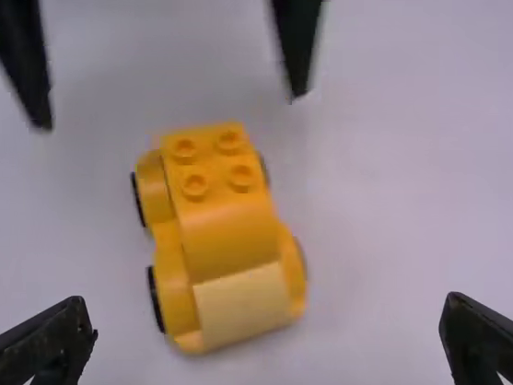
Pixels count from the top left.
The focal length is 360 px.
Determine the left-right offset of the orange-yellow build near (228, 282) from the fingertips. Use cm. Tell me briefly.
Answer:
Should be 1.2 cm left.
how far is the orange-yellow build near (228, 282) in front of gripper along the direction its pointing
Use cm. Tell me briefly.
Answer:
About 2.4 cm along the axis.
